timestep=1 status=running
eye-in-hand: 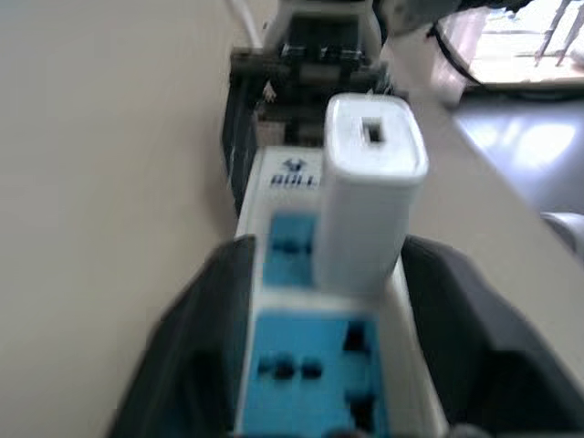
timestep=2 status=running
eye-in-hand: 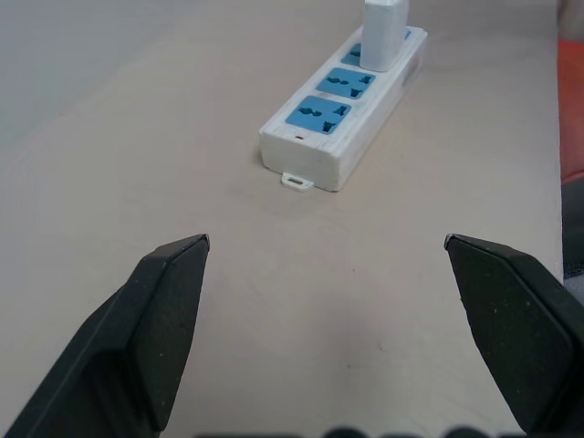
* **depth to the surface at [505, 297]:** 7.5cm
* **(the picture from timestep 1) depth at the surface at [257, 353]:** 9.4cm
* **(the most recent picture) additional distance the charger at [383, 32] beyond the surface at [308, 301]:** 5.2cm
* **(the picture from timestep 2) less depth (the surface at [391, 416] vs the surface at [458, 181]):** the surface at [391, 416]
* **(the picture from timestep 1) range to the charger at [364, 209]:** 8.4cm
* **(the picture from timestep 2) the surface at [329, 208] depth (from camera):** 21.3cm
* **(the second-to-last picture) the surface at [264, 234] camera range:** 12.2cm
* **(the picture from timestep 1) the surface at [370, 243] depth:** 9.0cm
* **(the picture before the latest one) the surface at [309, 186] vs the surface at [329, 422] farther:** the surface at [309, 186]
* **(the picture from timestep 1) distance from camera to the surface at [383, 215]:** 8.4cm
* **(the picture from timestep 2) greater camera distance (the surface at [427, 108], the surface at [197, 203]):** the surface at [427, 108]
